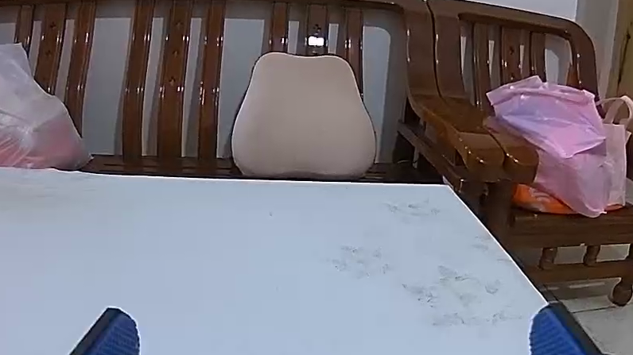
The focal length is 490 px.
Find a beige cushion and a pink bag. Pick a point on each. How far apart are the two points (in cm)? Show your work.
Beige cushion: at (304, 122), depth ≈ 138.1 cm
Pink bag: at (557, 119), depth ≈ 117.1 cm
Offset across the image ≈ 65.8 cm
Depth offset = 138.1 − 117.1 = 21.0 cm
Total distance = √(offset across the image² + depth offset²) = √(65.8² + 21.0²) = 69.1 cm
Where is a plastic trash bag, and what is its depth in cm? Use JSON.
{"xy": [13, 122], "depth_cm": 102.0}
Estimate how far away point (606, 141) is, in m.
1.14
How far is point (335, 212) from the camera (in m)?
0.66
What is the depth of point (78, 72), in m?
1.45
